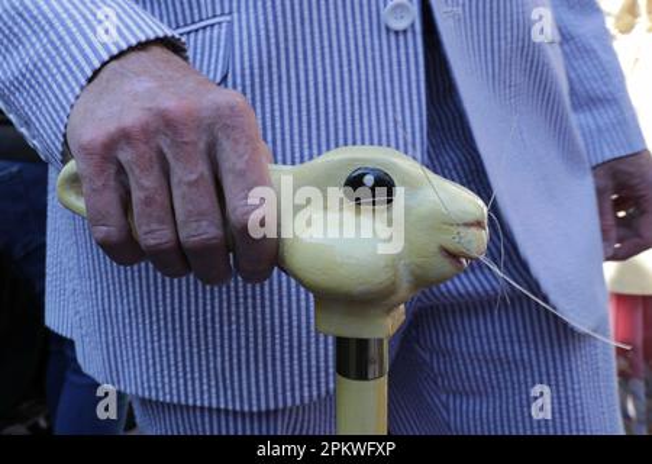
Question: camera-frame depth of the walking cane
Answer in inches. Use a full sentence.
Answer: Judging by eye, the walking cane is 18 inches from the camera.

